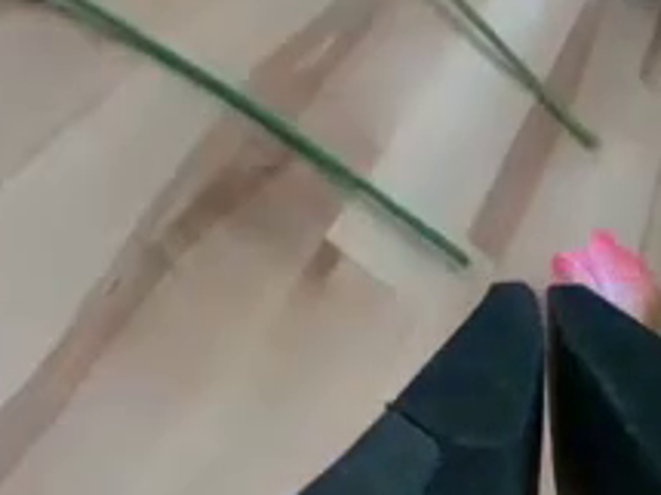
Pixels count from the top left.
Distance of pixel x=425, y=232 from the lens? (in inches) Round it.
about 15 in
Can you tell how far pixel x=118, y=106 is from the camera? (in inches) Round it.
about 14 in
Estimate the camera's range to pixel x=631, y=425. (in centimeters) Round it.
about 7 cm
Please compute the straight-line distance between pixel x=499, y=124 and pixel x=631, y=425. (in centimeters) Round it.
about 37 cm
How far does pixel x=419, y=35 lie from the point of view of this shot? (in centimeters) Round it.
about 44 cm
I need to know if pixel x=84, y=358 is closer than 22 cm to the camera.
no
